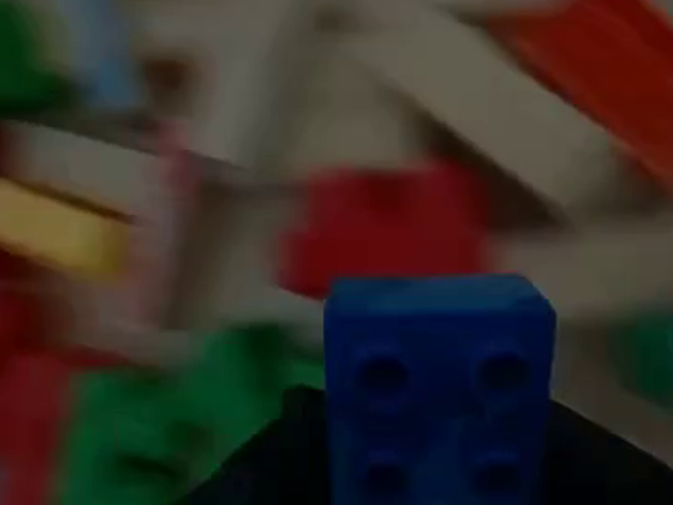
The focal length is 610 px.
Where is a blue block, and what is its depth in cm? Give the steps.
Pixel: (440, 343)
Edges: (331, 459), (539, 459)
Size in the image = 539 - 331 = 208 px
Actual size ≈ 2.9 cm
Distance from the camera = focal length * actual size / size in the image = 610 * 2.9 / 208 = 8.5 cm
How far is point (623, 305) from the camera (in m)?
0.174
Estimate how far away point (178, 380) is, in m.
0.209
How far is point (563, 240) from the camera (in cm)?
17.7
